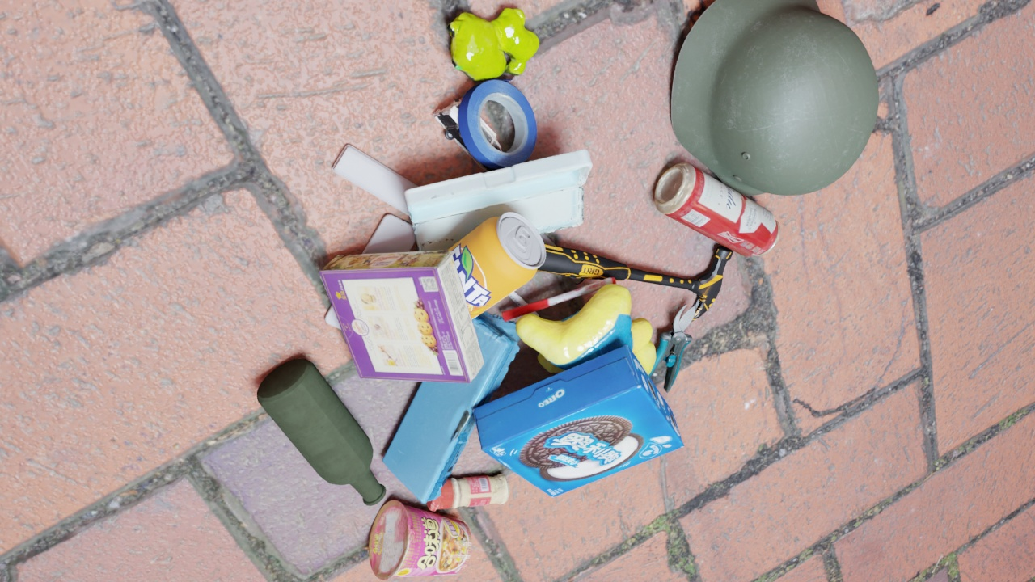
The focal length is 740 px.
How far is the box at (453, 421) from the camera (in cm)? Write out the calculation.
Endpoints: (499, 317), (404, 486)
True span ≈ 24.1 cm
Span in the image = √((499 − 404)² + (486 − 317)²) = 194 px
Distance from the camera = focal length × true span / span in the image = 740 × 24.1 / 194 = 91.9 cm
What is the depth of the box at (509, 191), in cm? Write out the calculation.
Endpoints: (408, 210), (591, 167)
True span ≈ 20.6 cm
Span in the image = √((591 − 408)² + (210 − 167)²) = 188 px
Distance from the camera = focal length × true span / span in the image = 740 × 20.6 / 188 = 81.1 cm
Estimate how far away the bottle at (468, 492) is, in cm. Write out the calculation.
Endpoints: (427, 503), (509, 494)
True span ≈ 11.0 cm
Span in the image = √((509 − 427)² + (503 − 494)²) = 82 px
Distance from the camera = focal length × true span / span in the image = 740 × 11.0 / 82 = 99.3 cm
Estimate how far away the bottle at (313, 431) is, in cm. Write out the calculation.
Endpoints: (273, 368), (379, 502)
True span ≈ 20.0 cm
Span in the image = √((379 − 273)² + (502 − 368)²) = 171 px
Distance from the camera = focal length × true span / span in the image = 740 × 20.0 / 171 = 86.5 cm
